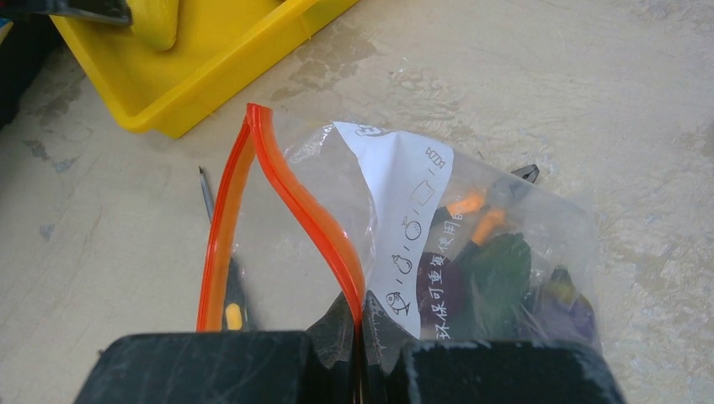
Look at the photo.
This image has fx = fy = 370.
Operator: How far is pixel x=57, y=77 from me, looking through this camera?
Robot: 408 millimetres
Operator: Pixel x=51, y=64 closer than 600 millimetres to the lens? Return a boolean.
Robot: true
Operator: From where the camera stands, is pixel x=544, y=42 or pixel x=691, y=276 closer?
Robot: pixel x=691, y=276
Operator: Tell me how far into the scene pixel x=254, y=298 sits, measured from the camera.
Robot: 326 millimetres
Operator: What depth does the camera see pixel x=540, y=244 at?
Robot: 296 millimetres
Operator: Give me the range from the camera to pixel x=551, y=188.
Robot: 315 millimetres
